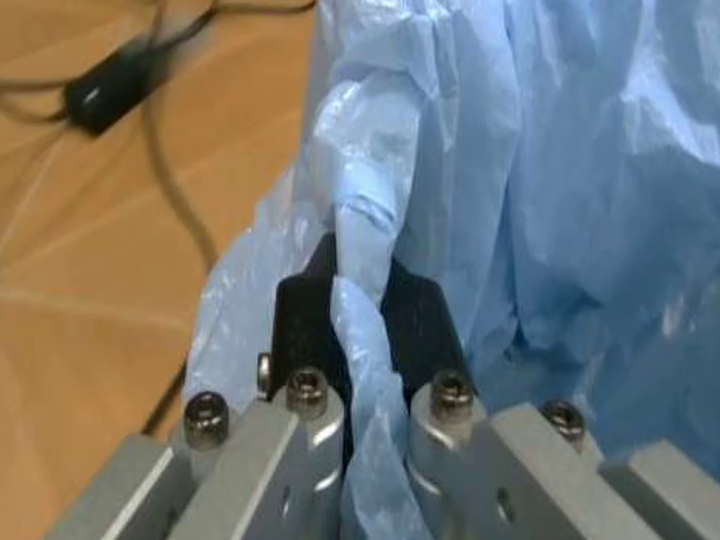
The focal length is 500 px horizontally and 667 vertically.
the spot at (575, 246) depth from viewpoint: 0.16 metres.
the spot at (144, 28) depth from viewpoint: 0.69 metres.
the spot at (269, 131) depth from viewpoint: 0.60 metres.
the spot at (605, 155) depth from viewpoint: 0.15 metres.
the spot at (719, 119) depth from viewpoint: 0.15 metres.
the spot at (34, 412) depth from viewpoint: 0.39 metres.
